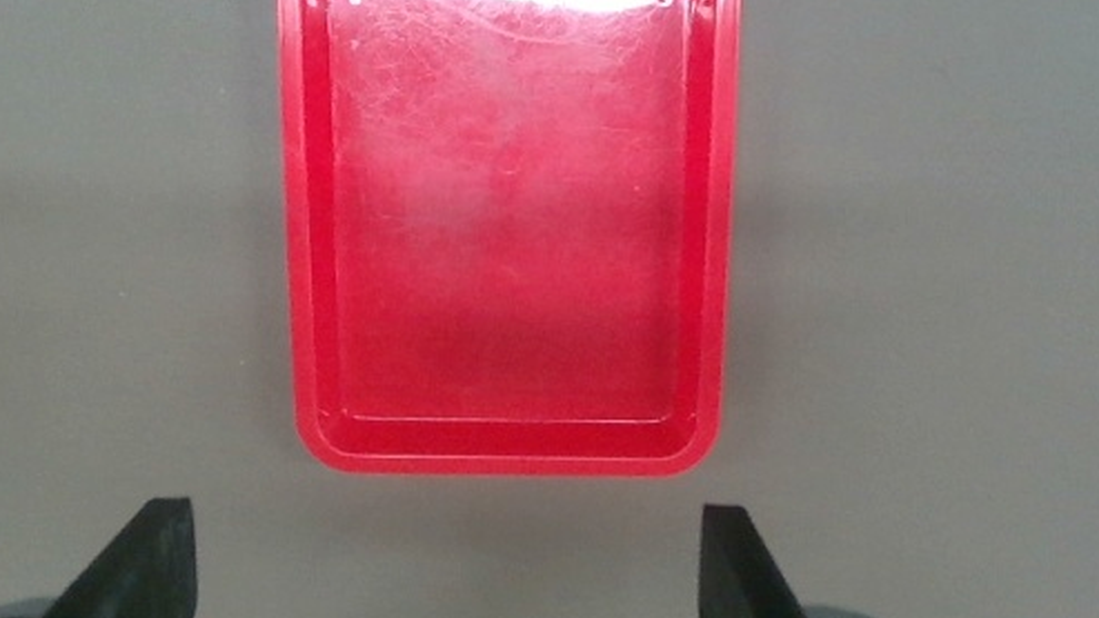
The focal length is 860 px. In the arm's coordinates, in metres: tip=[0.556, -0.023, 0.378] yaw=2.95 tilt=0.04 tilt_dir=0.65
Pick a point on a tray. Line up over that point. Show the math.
Tray: at (510, 194)
Spot straight below the gripper: (506, 216)
Gap right in the image: about 0.002 m
Gap up in the image: about 0.014 m
Image right, in the arm's axes = (cos(yaw), sin(yaw)) = (cos(2.95), sin(2.95)) = (-0.982, 0.190)
Image up, in the arm's axes = (-sin(yaw), cos(yaw)) = (-0.190, -0.982)
Move = gap right * image right + gap up * image up = 0.002 * (-0.982, 0.190) + 0.014 * (-0.190, -0.982) = (-0.005, -0.013) m
Target = tip + move = (0.556, -0.023) + (-0.005, -0.013) = (0.551, -0.036) m
Distance to move = sqrt((-0.005)^2 + (-0.013)^2) = 0.014 m
Lined up already (within 0.02 m)? 0.014 < 0.02, so yes
